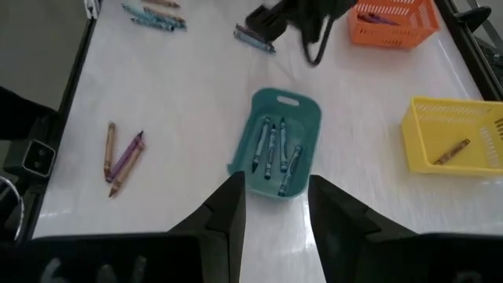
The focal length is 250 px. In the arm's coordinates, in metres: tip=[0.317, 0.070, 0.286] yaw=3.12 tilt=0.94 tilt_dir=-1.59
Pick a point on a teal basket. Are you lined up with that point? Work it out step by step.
Teal basket: pixel (276, 145)
Spot straight below the gripper: (263, 268)
Error right in the image ≈ 0.022 m
Error up in the image ≈ 0.173 m
Image right, in the arm's axes = (cos(yaw), sin(yaw)) = (cos(3.12), sin(3.12)) = (-1.000, 0.022)
Image up, in the arm's axes = (-sin(yaw), cos(yaw)) = (-0.022, -1.000)
Move = error right × image right + error up × image up = 0.022 × (-1.000, 0.022) + 0.173 × (-0.022, -1.000) = (-0.026, -0.173) m
Goal = tip + move = (0.317, 0.070) + (-0.026, -0.173) = (0.291, -0.103) m
Length of the move = √((-0.026)² + (-0.173)²) = 0.175 m
Lined up (within 0.02 m)? 0.175 ≥ 0.02, so no
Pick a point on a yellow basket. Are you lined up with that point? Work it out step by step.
Yellow basket: pixel (452, 141)
Spot straight below the gripper: (263, 268)
Error right in the image ≈ 0.318 m
Error up in the image ≈ 0.188 m
Image right, in the arm's axes = (cos(yaw), sin(yaw)) = (cos(3.12), sin(3.12)) = (-1.000, 0.022)
Image up, in the arm's axes = (-sin(yaw), cos(yaw)) = (-0.022, -1.000)
Move = error right × image right + error up × image up = 0.318 × (-1.000, 0.022) + 0.188 × (-0.022, -1.000) = (-0.322, -0.181) m
Goal = tip + move = (0.317, 0.070) + (-0.322, -0.181) = (-0.005, -0.111) m
Length of the move = √((-0.322)² + (-0.181)²) = 0.369 m
Lined up (within 0.02 m)? 0.369 ≥ 0.02, so no
